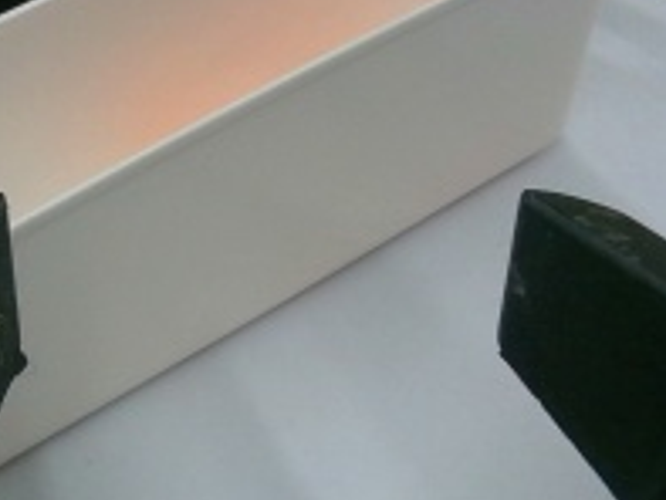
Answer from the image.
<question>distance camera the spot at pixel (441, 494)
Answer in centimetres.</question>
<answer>21.6</answer>
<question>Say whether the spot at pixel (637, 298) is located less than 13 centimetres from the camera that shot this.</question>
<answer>Yes.</answer>
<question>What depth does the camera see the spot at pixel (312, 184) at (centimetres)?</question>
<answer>22.2</answer>
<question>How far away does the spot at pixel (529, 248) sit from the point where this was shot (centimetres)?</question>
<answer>10.4</answer>
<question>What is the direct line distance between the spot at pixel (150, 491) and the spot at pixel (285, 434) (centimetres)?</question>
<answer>4.6</answer>
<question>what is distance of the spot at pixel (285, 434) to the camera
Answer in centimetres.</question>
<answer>23.1</answer>
